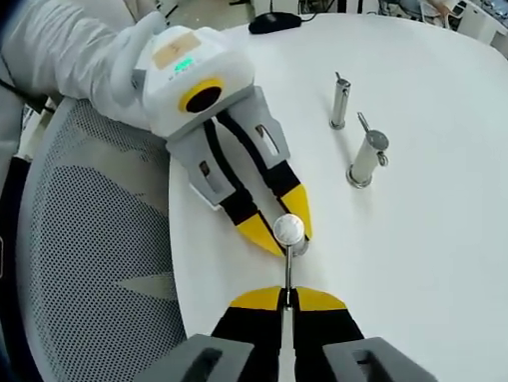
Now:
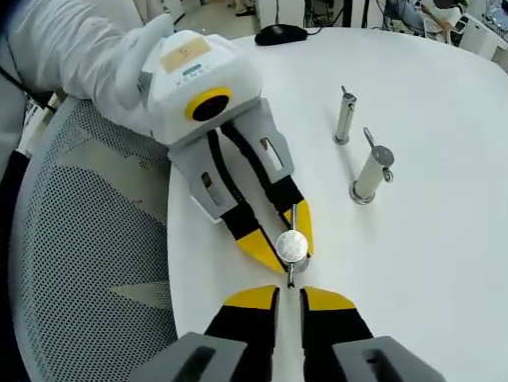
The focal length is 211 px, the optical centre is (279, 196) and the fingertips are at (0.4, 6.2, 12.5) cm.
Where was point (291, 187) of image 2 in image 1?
[288, 172]
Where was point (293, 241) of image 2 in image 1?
[289, 224]
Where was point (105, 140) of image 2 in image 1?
[103, 137]
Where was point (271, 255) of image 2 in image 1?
[270, 239]
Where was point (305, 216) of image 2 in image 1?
[302, 200]
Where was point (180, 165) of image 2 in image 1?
[178, 156]
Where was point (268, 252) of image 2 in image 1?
[267, 236]
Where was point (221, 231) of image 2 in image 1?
[220, 217]
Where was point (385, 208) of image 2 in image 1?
[382, 191]
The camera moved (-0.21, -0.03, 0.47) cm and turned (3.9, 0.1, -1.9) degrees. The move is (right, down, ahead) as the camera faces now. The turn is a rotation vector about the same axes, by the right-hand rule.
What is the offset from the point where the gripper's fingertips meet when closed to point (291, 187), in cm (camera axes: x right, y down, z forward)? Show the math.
Match in image 1: (288, 172)
Lens distortion: small
Corrected for the turn = (288, 172) rotated by (-3.9, -0.1, 1.9) degrees = (288, 187)
Disparity in x = 288 - 291 = -3 px, too small to triangulate
Depth: about 15.8 cm
Right of the camera = (x - centre x) * depth / focal length = (291 - 279) * 15.8 / 211 = 0.9 cm
Down from the camera = (y - centre y) * depth / focal length = (187 - 196) * 15.8 / 211 = -0.7 cm
Offset = (right, down, depth) - fingertips = (0.9, -0.7, 15.8) - (0.4, 6.2, 12.5) = (0.5, -6.9, 3.3) cm
Would closing now pinch that exact spot? no
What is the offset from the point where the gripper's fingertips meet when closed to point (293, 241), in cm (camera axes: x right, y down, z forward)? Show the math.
Match in image 1: (289, 224)
Lens distortion: small
Corrected for the turn = (289, 224) rotated by (-3.9, -0.1, 1.9) degrees = (288, 239)
Disparity in x = 288 - 293 = -5 px, too small to triangulate
Depth: about 12.2 cm
Right of the camera = (x - centre x) * depth / focal length = (293 - 279) * 12.2 / 211 = 0.8 cm
Down from the camera = (y - centre y) * depth / focal length = (241 - 196) * 12.2 / 211 = 2.6 cm
Offset = (right, down, depth) - fingertips = (0.8, 2.6, 12.2) - (0.4, 6.2, 12.5) = (0.4, -3.6, -0.3) cm
Would closing now pinch that exact spot? no
